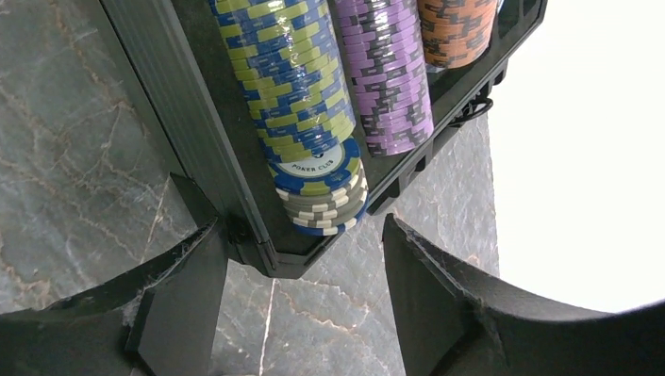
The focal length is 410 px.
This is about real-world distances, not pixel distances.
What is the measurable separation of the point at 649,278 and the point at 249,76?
497 mm

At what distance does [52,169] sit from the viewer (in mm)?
130

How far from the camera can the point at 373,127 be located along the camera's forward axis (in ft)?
0.573

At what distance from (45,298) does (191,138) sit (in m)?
0.076

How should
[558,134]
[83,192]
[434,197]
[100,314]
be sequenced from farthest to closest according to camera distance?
1. [558,134]
2. [434,197]
3. [83,192]
4. [100,314]

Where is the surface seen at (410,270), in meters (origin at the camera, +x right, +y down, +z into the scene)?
(0.021, 0.022, 0.112)

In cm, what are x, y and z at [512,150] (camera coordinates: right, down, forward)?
(19.4, -4.1, 45.1)

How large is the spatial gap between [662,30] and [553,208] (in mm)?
201

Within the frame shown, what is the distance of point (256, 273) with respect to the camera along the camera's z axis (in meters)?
0.211

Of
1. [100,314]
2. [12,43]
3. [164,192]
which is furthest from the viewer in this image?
[164,192]

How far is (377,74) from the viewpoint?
0.528ft

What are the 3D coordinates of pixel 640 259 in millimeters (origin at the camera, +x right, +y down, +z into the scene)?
(319, 74, 438)

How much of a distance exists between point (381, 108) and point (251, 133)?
0.059m

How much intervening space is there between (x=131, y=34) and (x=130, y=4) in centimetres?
1.1

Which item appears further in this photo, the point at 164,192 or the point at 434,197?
the point at 434,197

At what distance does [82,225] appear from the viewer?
0.461ft

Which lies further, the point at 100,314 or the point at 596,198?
the point at 596,198

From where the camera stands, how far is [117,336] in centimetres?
6.1

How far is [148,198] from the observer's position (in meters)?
0.158

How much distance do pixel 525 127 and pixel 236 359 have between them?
1.193 feet

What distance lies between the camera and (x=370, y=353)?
0.317 meters

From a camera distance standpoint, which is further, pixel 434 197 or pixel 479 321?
pixel 434 197

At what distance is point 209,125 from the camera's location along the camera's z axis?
119 mm
